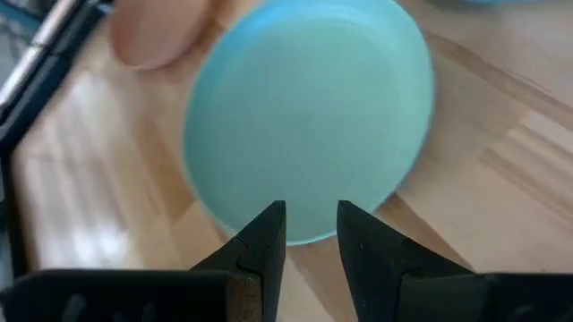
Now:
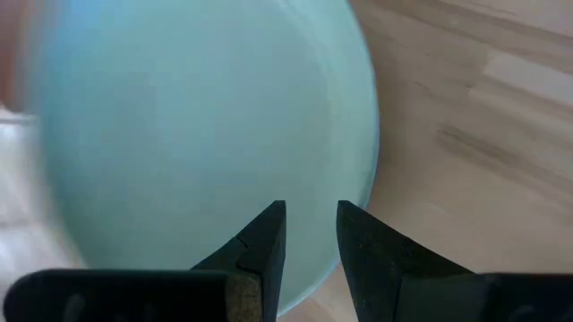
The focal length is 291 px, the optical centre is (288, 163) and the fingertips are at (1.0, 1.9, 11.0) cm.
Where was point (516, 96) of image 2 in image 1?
[539, 141]
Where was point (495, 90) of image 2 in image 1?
[526, 135]
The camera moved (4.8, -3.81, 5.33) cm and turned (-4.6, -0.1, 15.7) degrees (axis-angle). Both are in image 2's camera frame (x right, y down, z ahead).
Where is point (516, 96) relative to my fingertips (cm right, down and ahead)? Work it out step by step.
In image 1: (539, 141)
Lens distortion: small
Without the rotation = (539, 141) rotated by (4.6, 0.1, -15.7) degrees = (526, 49)
Disparity in y = 49 - 96 = -47 px
Pixels from centre = 49 - 163 = -114 px
Depth = (focal length × move down - pixels from centre × move ahead) / disparity = (291 × (-3.81) - (-114) × 5.33) / (-47) = (-1108.71 - (-607.62)) / (-47) = -501.09 / (-47) = 10.7 cm
Right of the camera = (x - centre x) × depth / focal length = (516 - 288) × 10.7 / 291 = 8.4 cm
Down from the camera = (y - centre y) × depth / focal length = (96 - 163) × 10.7 / 291 = -2.5 cm
From the fingertips = (right, down, depth) - fingertips = (8.4, -2.5, 10.7) - (1.0, 1.9, 11.0) = (7.4, -4.4, -0.3) cm
If I closed now, would that point be between the fingertips? no
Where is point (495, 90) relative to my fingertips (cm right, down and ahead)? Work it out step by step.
In image 1: (526, 135)
Lens distortion: small
Without the rotation = (526, 135) rotated by (4.6, 0.1, -15.7) degrees = (512, 46)
Disparity in y = 46 - 90 = -44 px
Pixels from centre = 46 - 163 = -117 px
Depth = (focal length × move down - pixels from centre × move ahead) / disparity = (291 × (-3.81) - (-117) × 5.33) / (-44) = (-1108.71 - (-623.61)) / (-44) = -485.1 / (-44) = 11.0 cm
Right of the camera = (x - centre x) × depth / focal length = (495 - 288) × 11.0 / 291 = 7.8 cm
Down from the camera = (y - centre y) × depth / focal length = (90 - 163) × 11.0 / 291 = -2.8 cm
From the fingertips = (right, down, depth) - fingertips = (7.8, -2.8, 11.0) - (1.0, 1.9, 11.0) = (6.8, -4.7, 0.0) cm
If I closed now, would that point be between the fingertips? no
